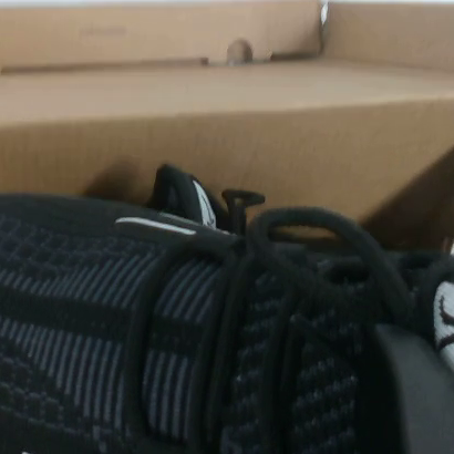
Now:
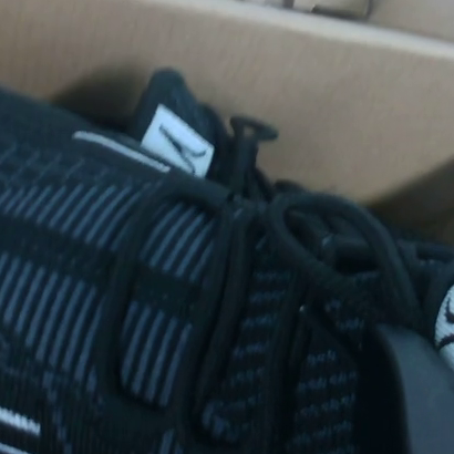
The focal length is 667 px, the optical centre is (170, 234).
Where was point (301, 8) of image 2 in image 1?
[260, 59]
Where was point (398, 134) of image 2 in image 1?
[364, 168]
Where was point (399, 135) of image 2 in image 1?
[365, 169]
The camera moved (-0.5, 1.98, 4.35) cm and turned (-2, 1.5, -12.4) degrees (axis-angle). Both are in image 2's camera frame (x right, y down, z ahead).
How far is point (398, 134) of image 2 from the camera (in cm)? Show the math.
Same point in image 1: (364, 168)
Lens distortion: small
Without the rotation = (364, 168) rotated by (2, -1.5, 12.4) degrees = (358, 186)
Disparity in y = 186 - 134 = 52 px
Pixels from centre = 186 - 234 = -48 px
Depth = (focal length * move down - pixels from centre * move ahead) / disparity = (667 * 1.98 - (-48) * 4.35) / 52 = (1320.66 - (-208.8)) / 52 = 1529.46 / 52 = 29.4 cm
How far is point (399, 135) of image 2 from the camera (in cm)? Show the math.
Same point in image 1: (365, 169)
Lens distortion: small
Without the rotation = (365, 169) rotated by (2, -1.5, 12.4) degrees = (359, 188)
Disparity in y = 188 - 135 = 53 px
Pixels from centre = 188 - 234 = -46 px
Depth = (focal length * move down - pixels from centre * move ahead) / disparity = (667 * 1.98 - (-46) * 4.35) / 53 = (1320.66 - (-200.1)) / 53 = 1520.76 / 53 = 28.7 cm
